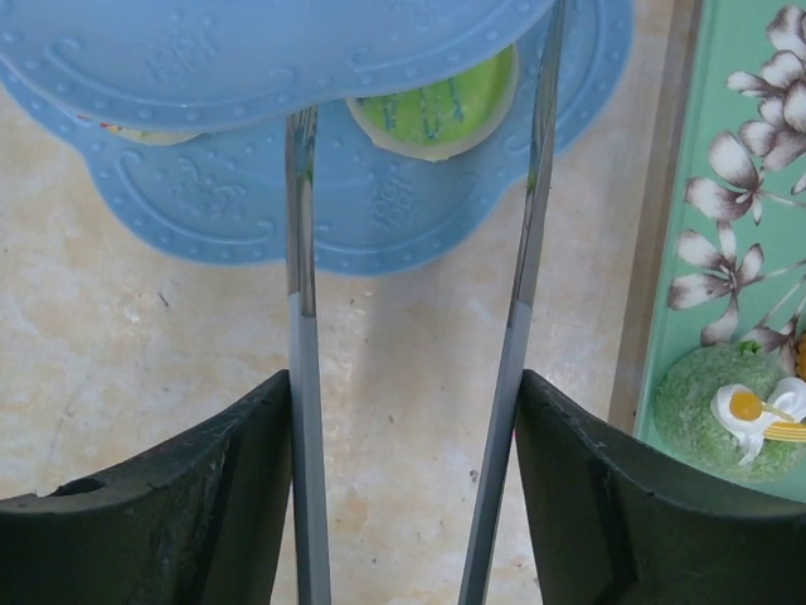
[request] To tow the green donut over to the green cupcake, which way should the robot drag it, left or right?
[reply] right
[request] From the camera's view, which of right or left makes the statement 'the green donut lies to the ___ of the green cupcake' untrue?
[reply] right
